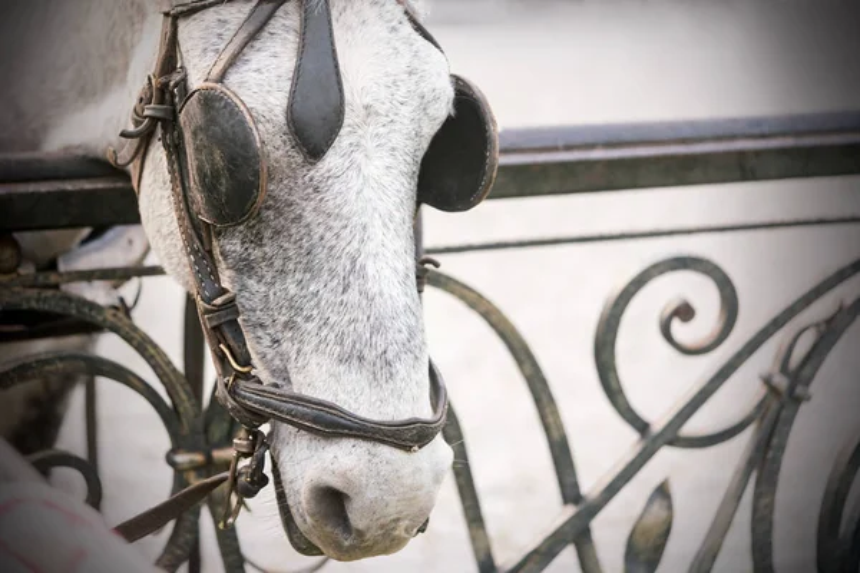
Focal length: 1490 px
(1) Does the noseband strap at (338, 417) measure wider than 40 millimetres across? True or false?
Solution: False
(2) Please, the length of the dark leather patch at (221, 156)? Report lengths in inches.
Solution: Roughly 5.0 inches
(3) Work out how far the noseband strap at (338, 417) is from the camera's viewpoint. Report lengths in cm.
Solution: Roughly 130.5 centimetres
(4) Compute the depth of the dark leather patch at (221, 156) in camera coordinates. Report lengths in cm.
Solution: Roughly 131.5 centimetres
